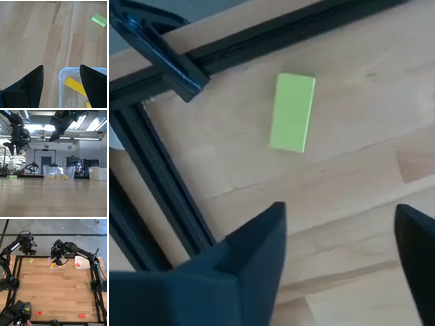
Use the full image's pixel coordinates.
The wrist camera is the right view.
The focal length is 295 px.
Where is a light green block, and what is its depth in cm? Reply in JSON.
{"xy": [292, 111], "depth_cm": 23.2}
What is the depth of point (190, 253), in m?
0.271
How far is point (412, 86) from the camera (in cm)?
24.0
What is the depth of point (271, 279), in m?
0.081
